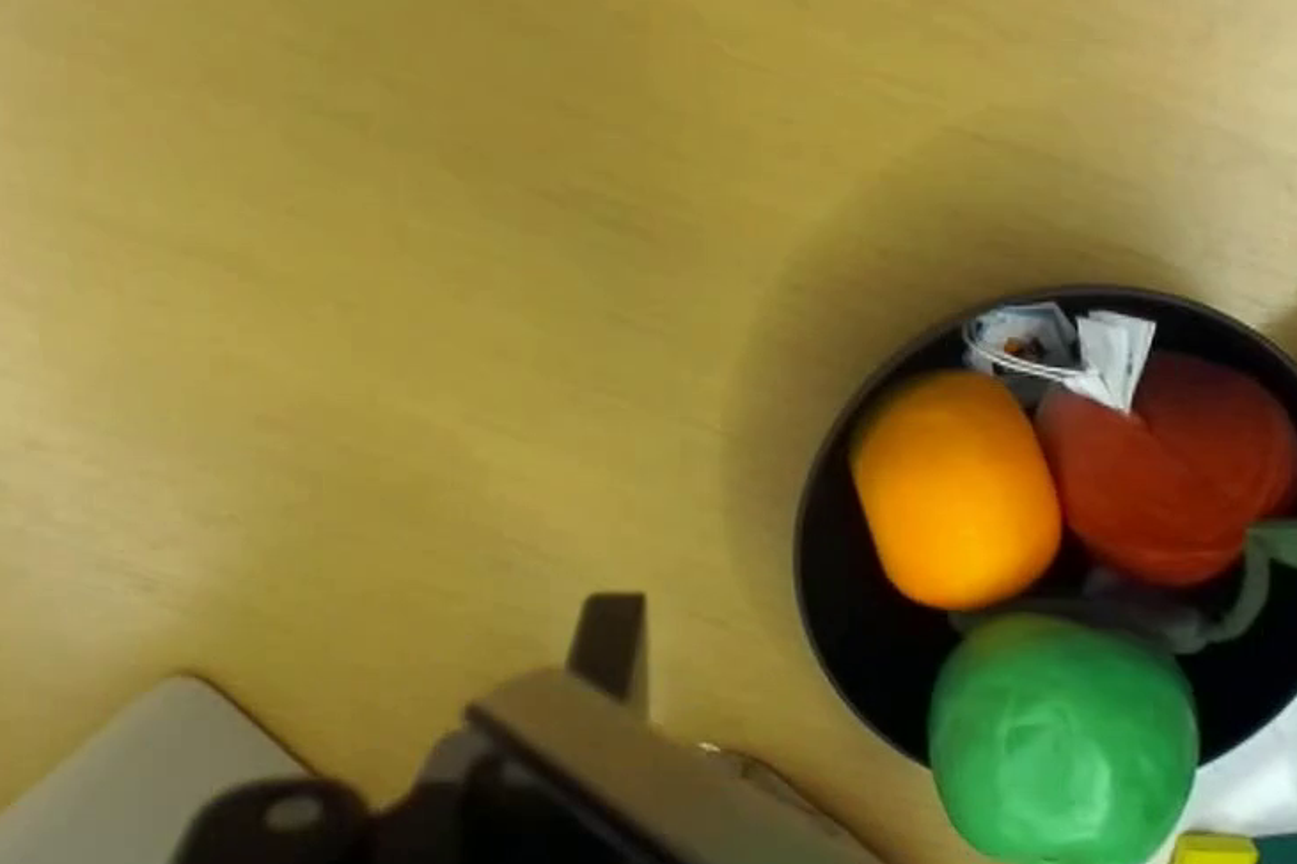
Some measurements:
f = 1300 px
[request] Where along the depth axis is the orange @ [950, 471], counting from the camera?
[reply] roughly 0.380 meters
[request] At what distance from the camera does the green fruit @ [1060, 701] appear?
[reply] roughly 0.356 meters
[request] What's the grasp width for the orange @ [950, 471]?
[reply] roughly 0.055 meters
[request] Any idea how wide the red fruit @ [1179, 471] is?
[reply] roughly 0.069 meters
[request] The red fruit @ [1179, 471] and the black bowl: which of them is farther from the lens?
[reply] the black bowl
[request] Please estimate how far the black bowl @ [886, 639] lies from the green fruit @ [1060, 701].
[reply] roughly 0.094 meters
